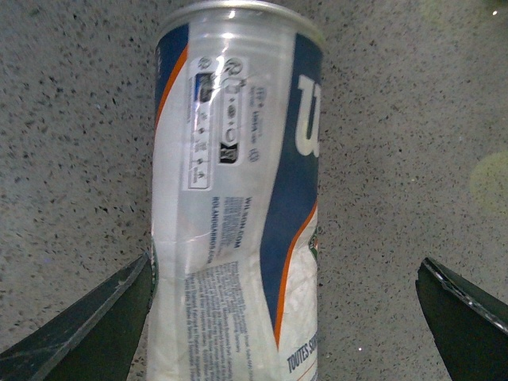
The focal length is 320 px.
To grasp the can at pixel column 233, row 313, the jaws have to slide left.
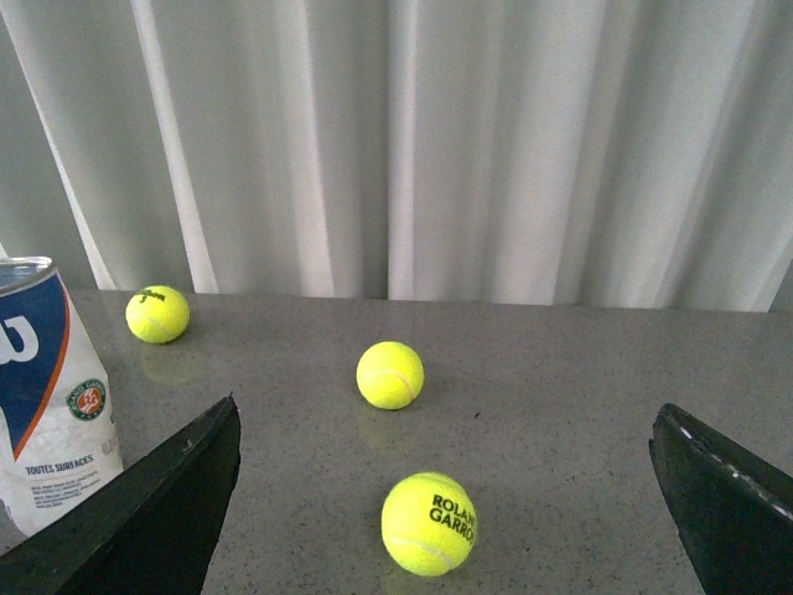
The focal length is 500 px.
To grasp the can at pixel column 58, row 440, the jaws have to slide left.
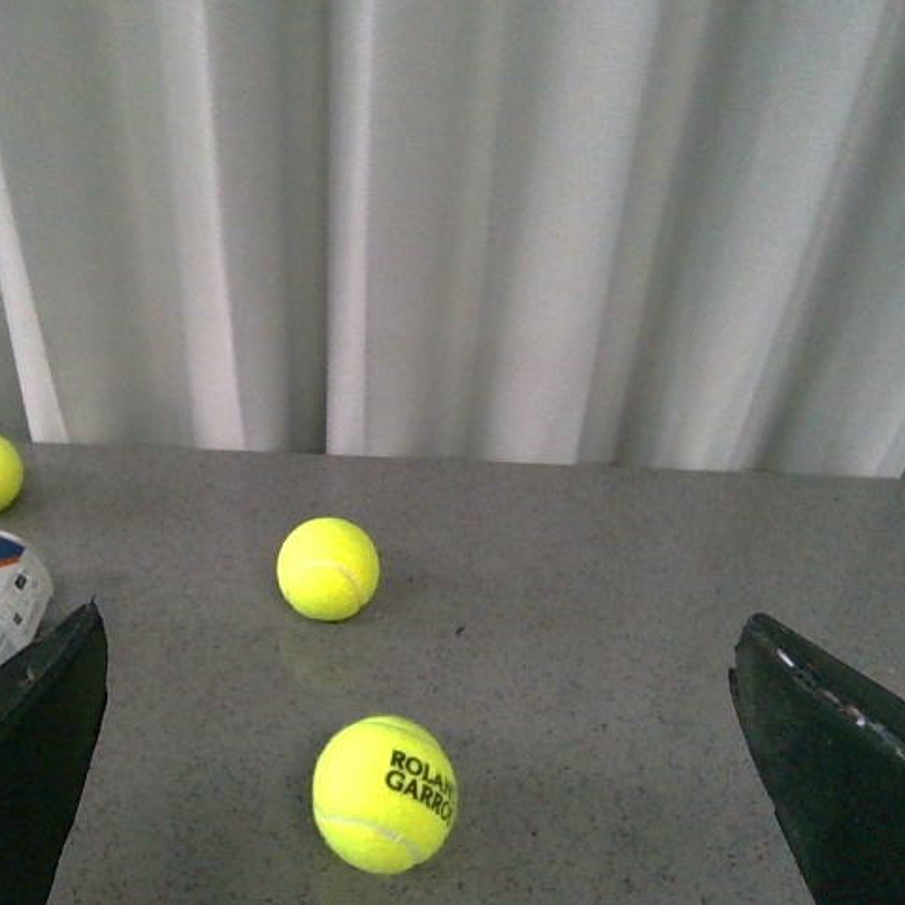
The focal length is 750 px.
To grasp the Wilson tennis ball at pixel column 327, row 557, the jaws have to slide left.
